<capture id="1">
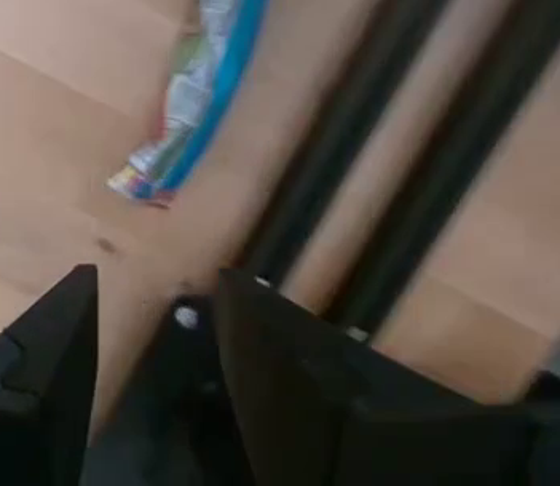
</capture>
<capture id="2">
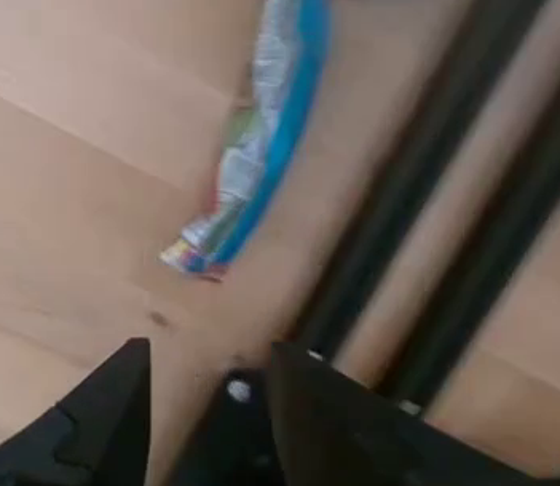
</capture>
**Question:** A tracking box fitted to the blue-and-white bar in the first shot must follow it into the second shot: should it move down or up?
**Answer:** down

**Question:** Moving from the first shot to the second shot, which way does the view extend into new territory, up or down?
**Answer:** up

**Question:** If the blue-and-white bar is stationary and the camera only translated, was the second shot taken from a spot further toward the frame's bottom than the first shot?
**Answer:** no

